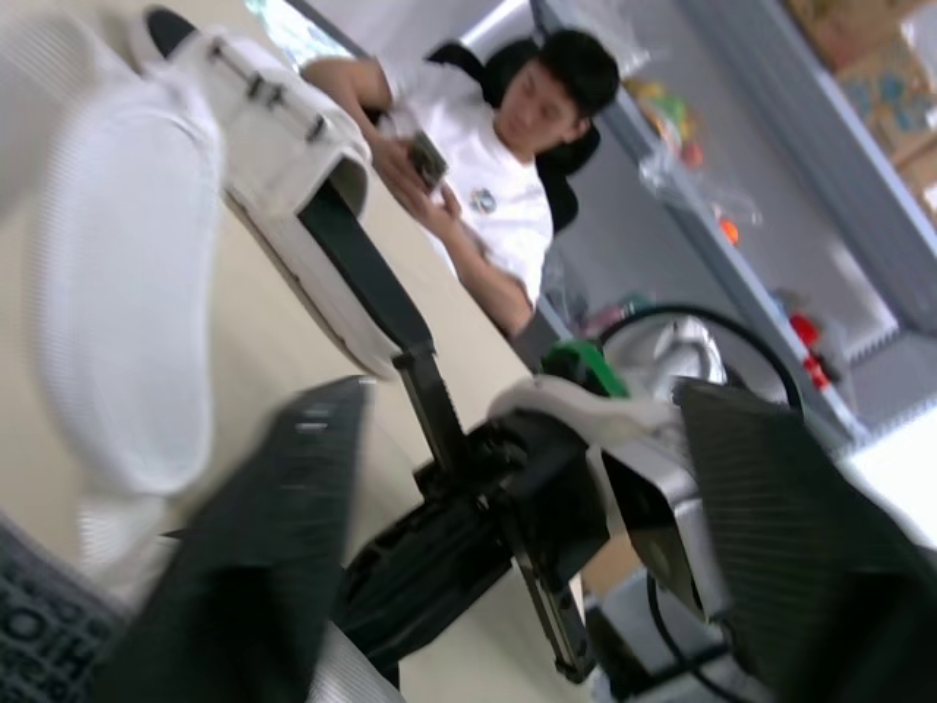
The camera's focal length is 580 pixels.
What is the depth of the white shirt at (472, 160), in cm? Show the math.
Real size ≈ 47.5 cm
Opposite edges: (396, 68), (547, 250)
Size in pixels = √((547 − 396)² + (250 − 68)²) = 236 px
Distance from the camera = focal length × real size ÷ size in pixels = 580 × 47.5 ÷ 236 = 116.7 cm
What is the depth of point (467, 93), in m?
1.175
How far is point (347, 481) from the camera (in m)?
0.079
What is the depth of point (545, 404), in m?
0.199
